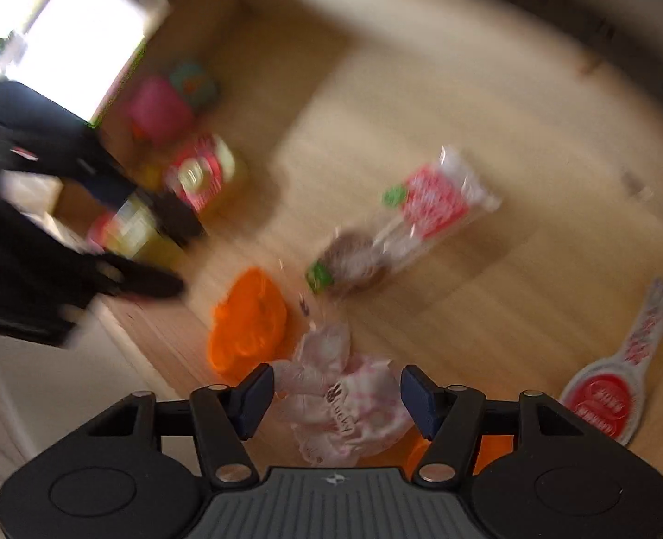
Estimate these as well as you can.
Query: Say the depth of point (163, 126). [centimetres] Roughly is fine.
Result: 23 cm
Query: How far is point (409, 389) from me, looking through this camera? [centimetres] Roughly is fine.
Result: 11 cm
Query: How far back from point (225, 466) is point (620, 211) along the optical axis? [centimetres] Roughly is fine.
Result: 9 cm
Query: How far off is point (123, 414) from point (620, 211)? [centimetres] Roughly is fine.
Result: 25 cm
